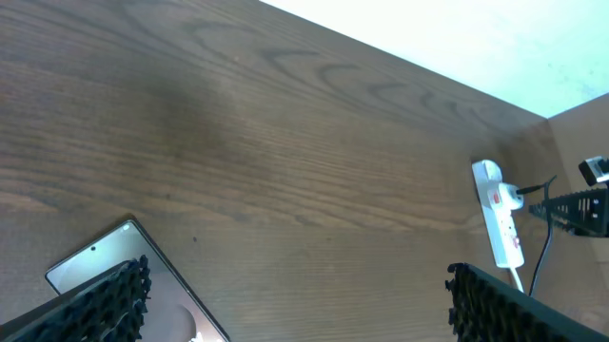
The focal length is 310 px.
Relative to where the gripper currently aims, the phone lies 5 inches left and 7 inches down.
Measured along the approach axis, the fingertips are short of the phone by 5 inches.
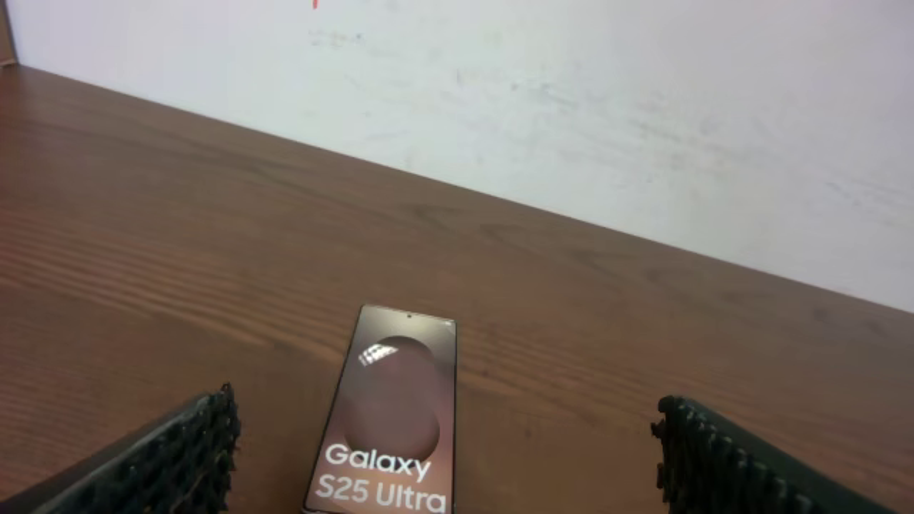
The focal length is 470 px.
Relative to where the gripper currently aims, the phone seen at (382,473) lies 2 inches left and 5 inches down.
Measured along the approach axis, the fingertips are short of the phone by 4 inches.
